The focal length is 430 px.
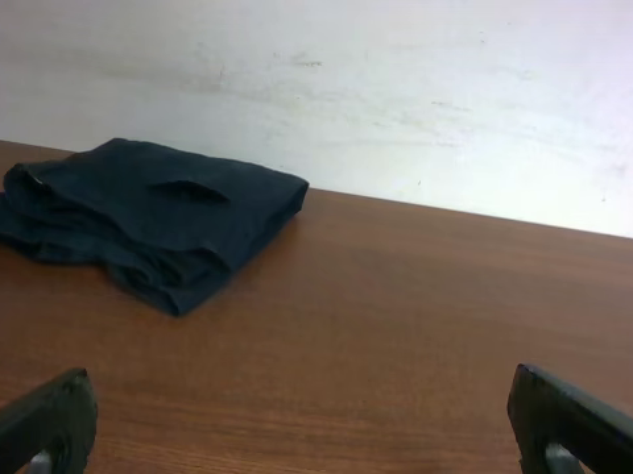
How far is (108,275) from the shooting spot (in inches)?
15.16

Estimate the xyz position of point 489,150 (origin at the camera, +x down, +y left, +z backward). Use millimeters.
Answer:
(-118, -236, -589)

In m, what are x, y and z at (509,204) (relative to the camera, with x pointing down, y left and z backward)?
(-0.047, -0.280, -0.626)

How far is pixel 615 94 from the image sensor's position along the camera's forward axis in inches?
21.50

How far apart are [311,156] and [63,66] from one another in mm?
355

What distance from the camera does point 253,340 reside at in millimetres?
342

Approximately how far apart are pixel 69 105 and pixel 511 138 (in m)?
0.611

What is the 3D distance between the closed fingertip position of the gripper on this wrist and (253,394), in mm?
220

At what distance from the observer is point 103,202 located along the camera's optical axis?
1.302 feet

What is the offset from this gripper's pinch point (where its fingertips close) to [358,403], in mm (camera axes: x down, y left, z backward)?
(85, -32, -210)

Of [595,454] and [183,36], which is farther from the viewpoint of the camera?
[183,36]

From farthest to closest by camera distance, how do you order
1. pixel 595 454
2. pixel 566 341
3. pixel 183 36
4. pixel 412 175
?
pixel 412 175 > pixel 183 36 > pixel 566 341 > pixel 595 454

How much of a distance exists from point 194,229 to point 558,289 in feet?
1.314

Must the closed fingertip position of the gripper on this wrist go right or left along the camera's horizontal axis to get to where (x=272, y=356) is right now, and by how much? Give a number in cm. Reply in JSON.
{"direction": "left", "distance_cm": 3.1}

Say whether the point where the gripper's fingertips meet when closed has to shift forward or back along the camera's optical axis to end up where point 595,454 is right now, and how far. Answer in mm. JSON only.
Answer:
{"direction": "back", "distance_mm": 26}

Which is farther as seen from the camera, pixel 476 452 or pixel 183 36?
pixel 183 36

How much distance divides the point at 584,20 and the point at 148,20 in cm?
53.0

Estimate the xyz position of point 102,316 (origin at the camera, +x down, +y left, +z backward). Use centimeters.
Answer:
(6.4, 17.3, -33.9)

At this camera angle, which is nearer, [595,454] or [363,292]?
[595,454]

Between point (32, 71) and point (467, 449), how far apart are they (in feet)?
2.209

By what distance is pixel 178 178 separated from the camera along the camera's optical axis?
474 millimetres

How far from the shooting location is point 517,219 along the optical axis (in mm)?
636

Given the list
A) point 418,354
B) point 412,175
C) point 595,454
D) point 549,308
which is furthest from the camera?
point 412,175

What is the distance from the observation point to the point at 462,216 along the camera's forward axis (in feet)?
2.021

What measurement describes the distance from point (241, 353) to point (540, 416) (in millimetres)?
271

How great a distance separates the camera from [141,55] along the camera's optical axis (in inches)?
21.78

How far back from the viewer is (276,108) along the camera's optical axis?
1.893ft
